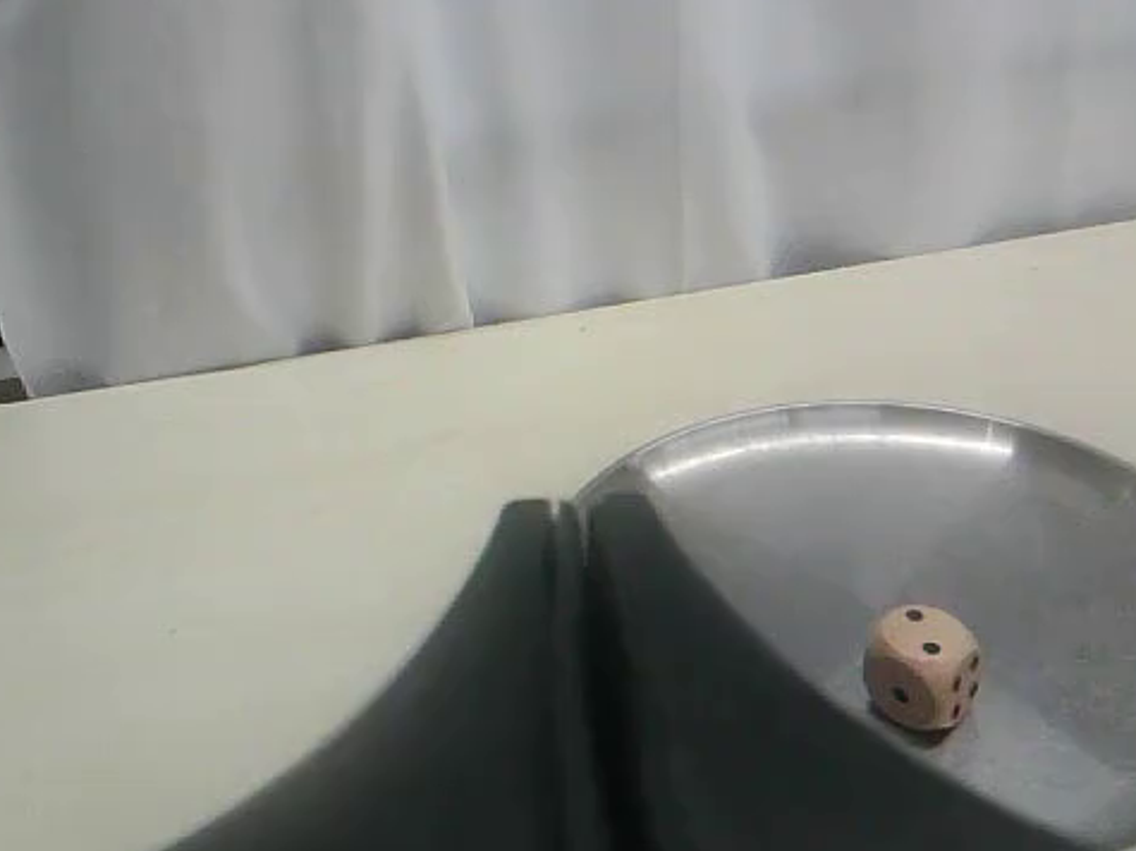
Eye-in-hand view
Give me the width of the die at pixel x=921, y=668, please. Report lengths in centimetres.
3.6cm.
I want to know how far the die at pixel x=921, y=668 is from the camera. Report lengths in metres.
0.368m.
